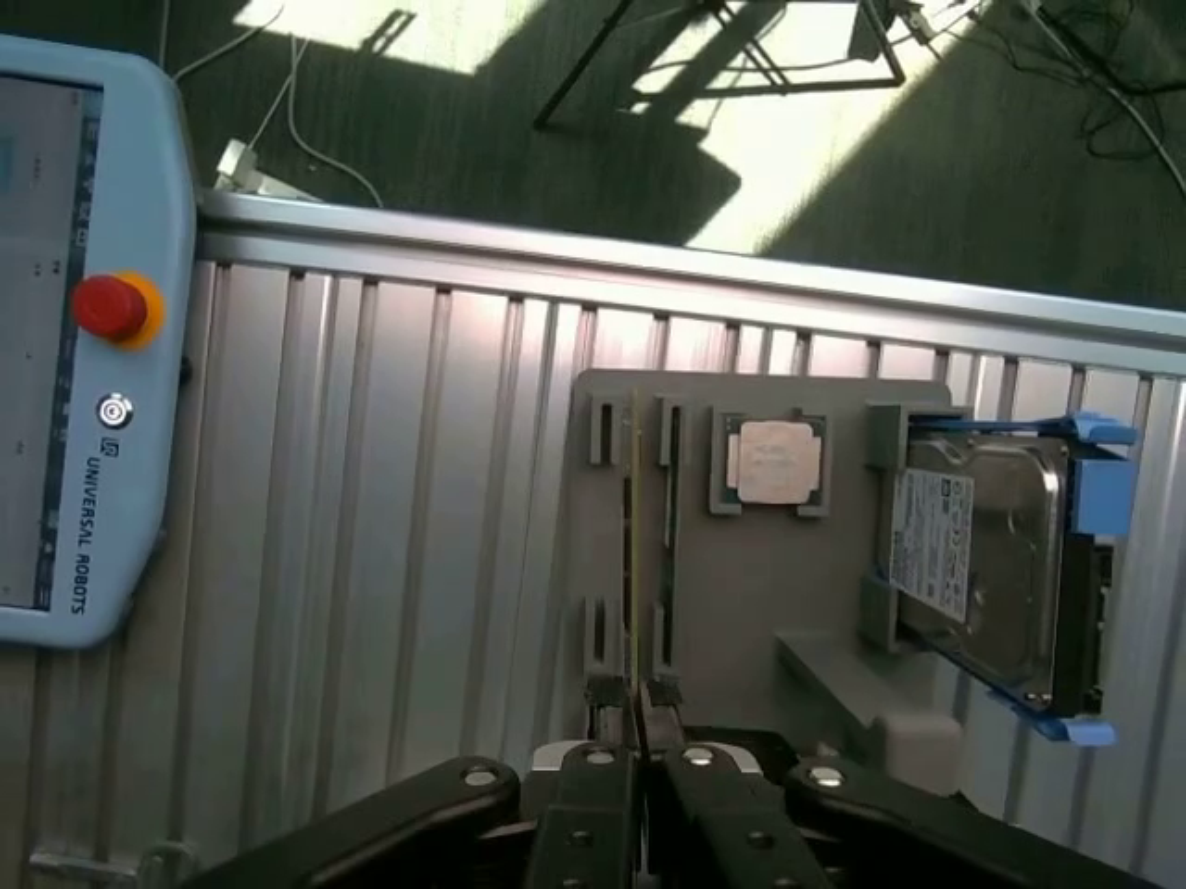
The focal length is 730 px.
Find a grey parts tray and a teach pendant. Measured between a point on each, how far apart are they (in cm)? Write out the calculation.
Grey parts tray: at (740, 612), depth ~ 39.9 cm
Teach pendant: at (84, 336), depth ~ 35.5 cm
Difference in the image plane ~ 36.1 cm
Depth difference = 39.9 - 35.5 = 4.4 cm
Total distance = sqrt(difference in the image plane**2 + depth difference**2) = sqrt(36.1**2 + 4.4**2) = 36.4 cm
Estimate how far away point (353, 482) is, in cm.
40.1
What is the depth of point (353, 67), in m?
1.174
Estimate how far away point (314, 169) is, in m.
1.171
